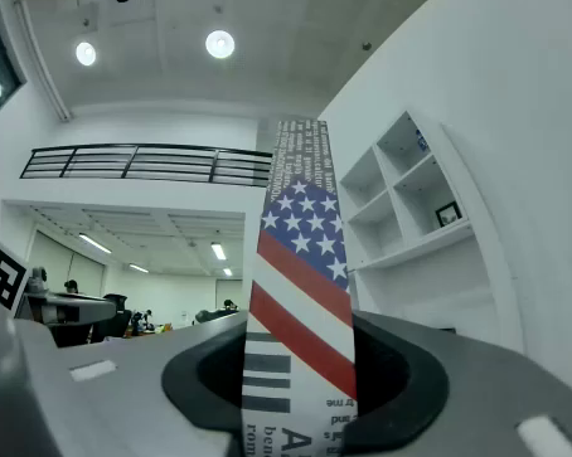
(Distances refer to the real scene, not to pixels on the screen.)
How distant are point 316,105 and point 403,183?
442.0 cm

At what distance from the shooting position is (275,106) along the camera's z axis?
12.773ft

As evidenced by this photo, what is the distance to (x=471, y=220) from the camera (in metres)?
0.49

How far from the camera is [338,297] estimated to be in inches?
3.18

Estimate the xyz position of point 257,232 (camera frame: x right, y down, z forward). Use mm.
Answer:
(-416, 58, 2786)

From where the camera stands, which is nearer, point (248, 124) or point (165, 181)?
point (165, 181)

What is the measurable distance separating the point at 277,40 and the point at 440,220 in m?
4.91

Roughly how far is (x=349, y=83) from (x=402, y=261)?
2.10 m

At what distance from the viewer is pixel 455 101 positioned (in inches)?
26.64

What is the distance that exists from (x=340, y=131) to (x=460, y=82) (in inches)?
58.51

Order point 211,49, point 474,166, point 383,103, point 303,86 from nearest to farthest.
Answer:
1. point 474,166
2. point 383,103
3. point 211,49
4. point 303,86

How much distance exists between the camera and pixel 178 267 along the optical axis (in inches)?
270.38

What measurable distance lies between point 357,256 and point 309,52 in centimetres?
486.2

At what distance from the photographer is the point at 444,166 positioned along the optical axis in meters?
0.59

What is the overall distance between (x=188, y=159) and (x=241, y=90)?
222.4 cm

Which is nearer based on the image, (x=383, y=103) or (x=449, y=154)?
(x=449, y=154)

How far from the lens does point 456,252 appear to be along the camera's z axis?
0.73 m

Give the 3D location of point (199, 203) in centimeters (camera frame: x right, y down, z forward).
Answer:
(-132.6, -36.9, 279.8)

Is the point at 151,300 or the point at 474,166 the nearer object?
the point at 474,166

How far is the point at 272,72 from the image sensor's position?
3876 mm

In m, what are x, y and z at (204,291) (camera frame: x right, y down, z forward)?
(-3.537, 2.748, 7.918)

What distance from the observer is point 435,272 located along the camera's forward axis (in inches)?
33.20

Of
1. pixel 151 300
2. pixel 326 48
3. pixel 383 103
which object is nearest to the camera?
pixel 383 103
